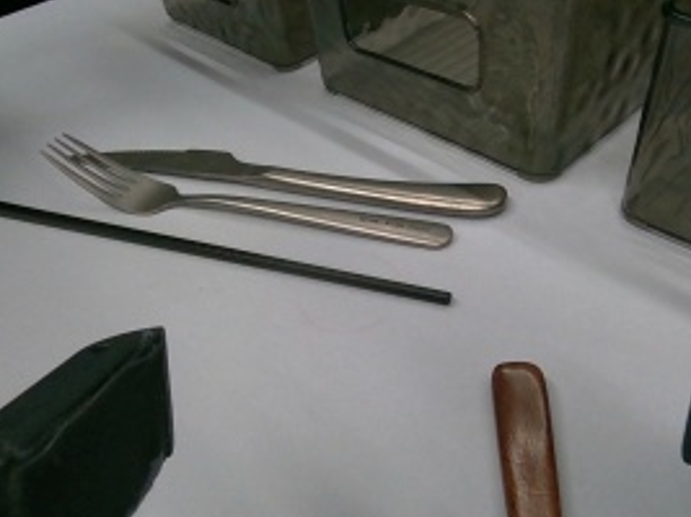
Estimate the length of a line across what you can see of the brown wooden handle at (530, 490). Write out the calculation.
True size ≈ 1.3 cm
Endpoints: (507, 493), (558, 487)
Size in pixels = √((558 − 507)² + (493 − 487)²) = 51 px
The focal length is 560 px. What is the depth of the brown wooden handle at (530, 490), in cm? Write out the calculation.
Depth = focal length × true size ÷ size in pixels = 560 × 1.3 ÷ 51 = 14.3 cm
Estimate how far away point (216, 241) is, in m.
0.24
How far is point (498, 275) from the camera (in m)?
0.20
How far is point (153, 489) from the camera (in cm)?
16.6
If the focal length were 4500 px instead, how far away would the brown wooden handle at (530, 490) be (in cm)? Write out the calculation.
Depth = focal length × true size ÷ size in pixels = 4500 × 1.3 ÷ 51 = 114.7 cm
